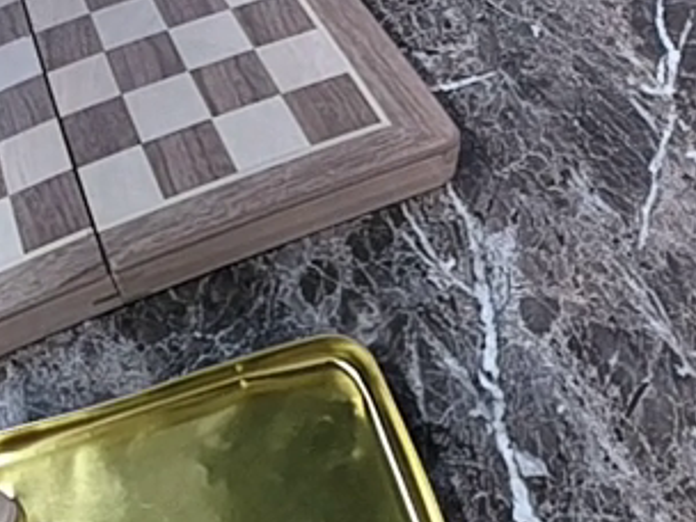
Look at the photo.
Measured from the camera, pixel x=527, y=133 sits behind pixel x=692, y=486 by 0.081 m.
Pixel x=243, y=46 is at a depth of 0.329 m.
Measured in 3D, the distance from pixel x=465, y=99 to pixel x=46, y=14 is 0.200 m.
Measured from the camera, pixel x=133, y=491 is 0.251 m away.
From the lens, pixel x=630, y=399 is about 0.273 m away.
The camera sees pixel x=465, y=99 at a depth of 0.347 m.
